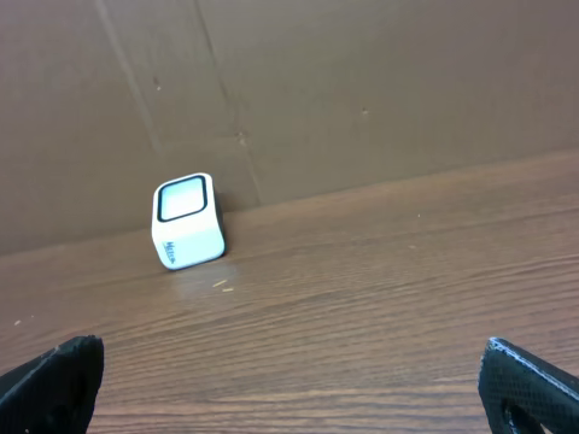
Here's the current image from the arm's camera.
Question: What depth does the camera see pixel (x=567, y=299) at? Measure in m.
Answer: 0.323

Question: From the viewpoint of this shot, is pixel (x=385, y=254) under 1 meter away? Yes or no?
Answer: yes

